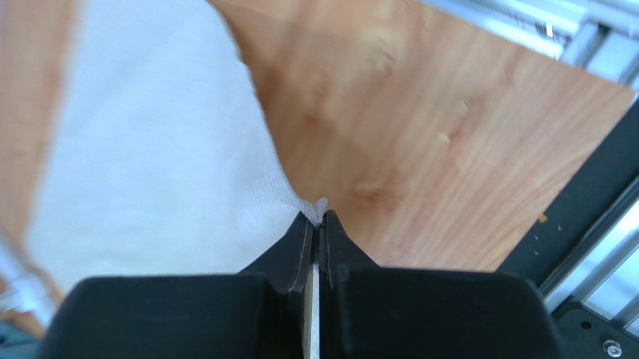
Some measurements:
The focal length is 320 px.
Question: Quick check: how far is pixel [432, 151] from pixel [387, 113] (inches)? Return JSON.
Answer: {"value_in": 1.9}

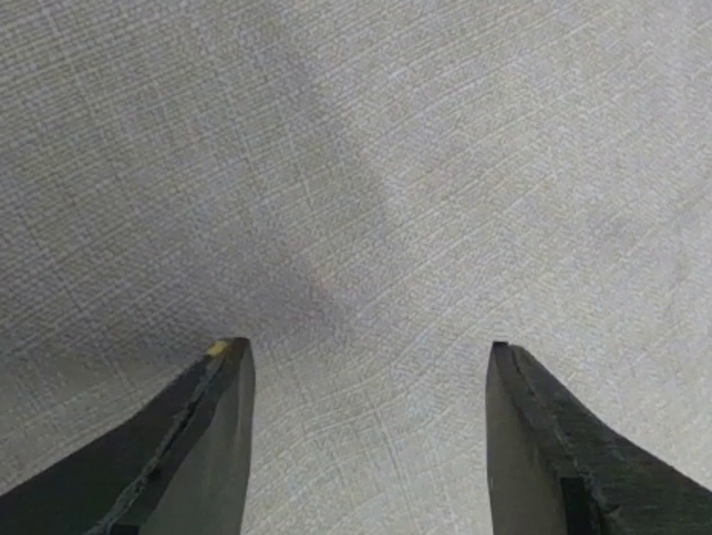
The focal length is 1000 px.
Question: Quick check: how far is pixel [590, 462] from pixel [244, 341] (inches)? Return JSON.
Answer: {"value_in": 2.5}

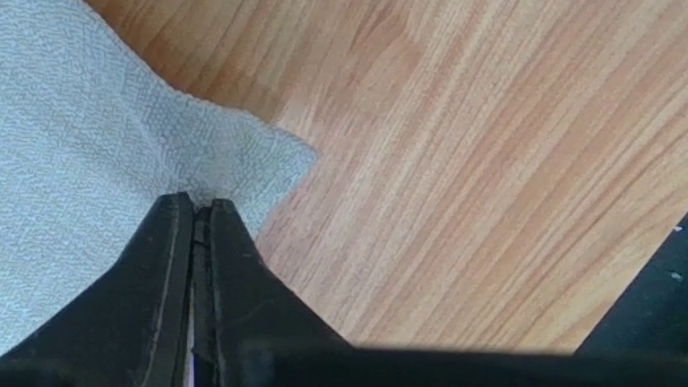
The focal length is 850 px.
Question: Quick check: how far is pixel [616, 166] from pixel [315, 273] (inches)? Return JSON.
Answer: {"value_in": 2.6}

